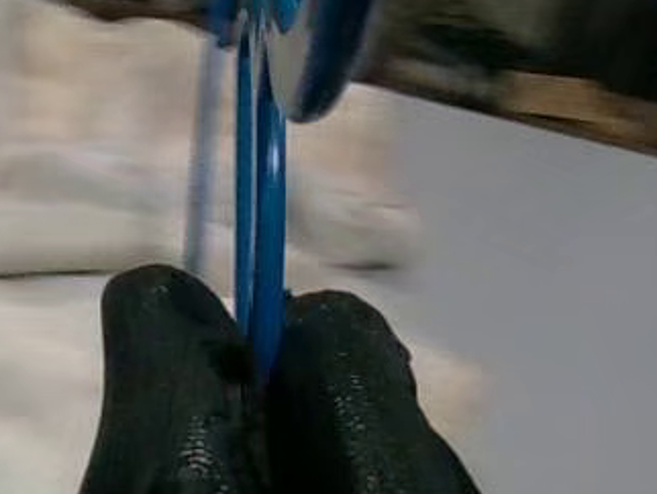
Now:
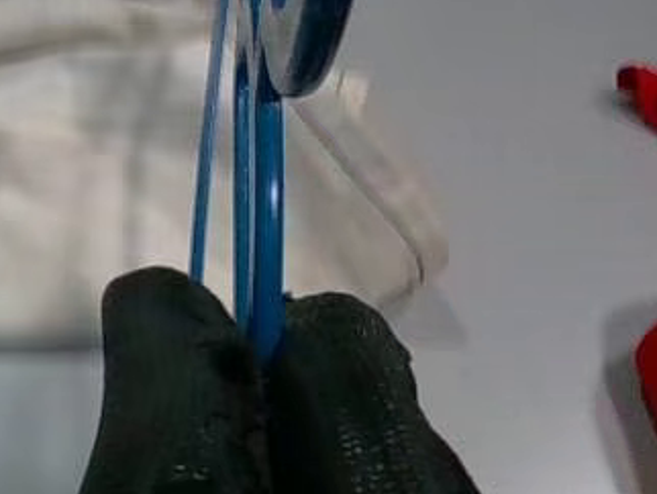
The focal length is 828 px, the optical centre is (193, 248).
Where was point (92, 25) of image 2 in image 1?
[179, 251]
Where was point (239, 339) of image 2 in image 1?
on the gripper
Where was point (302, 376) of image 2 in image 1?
on the gripper
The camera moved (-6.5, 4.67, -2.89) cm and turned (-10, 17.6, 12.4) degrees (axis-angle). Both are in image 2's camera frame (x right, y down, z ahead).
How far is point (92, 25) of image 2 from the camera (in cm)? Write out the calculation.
In image 1: (179, 251)
Lens distortion: small
With the camera's turn undone = (179, 251) rotated by (10, -17.6, -12.4) degrees = (-101, 133)
Disparity in x = -101 - 92 = -193 px
Pixels from centre = -101 - 193 = -294 px
Depth = (focal length * move right - pixels from centre * move ahead) / disparity = (828 * (-6.5) - (-294) * (-2.89)) / (-193) = (-5382 - 849.66) / (-193) = -6231.66 / (-193) = 32.3 cm
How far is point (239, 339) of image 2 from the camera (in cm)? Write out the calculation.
In image 1: it moves with the camera, so can't triangulate
Estimated depth: about 8.4 cm
